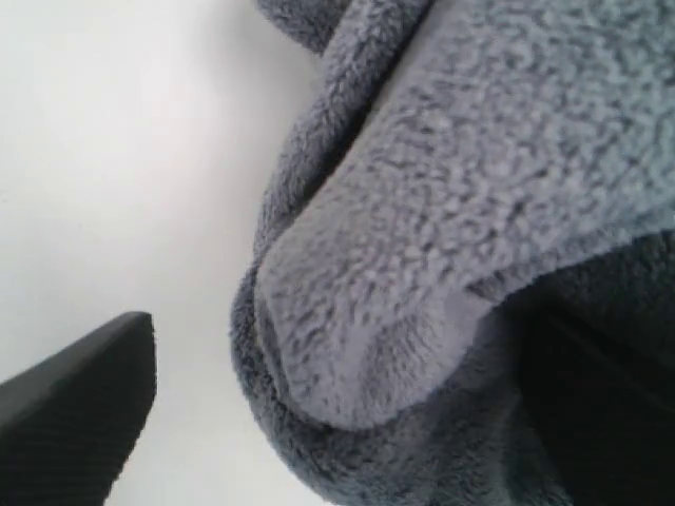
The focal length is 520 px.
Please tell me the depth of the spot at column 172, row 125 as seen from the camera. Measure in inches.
7.8 inches

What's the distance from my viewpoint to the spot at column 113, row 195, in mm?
220 millimetres

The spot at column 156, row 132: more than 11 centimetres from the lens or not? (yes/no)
yes

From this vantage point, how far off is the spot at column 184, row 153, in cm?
20.0 centimetres

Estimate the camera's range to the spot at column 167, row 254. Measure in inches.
8.8 inches

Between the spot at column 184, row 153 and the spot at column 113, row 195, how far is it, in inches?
1.7 inches

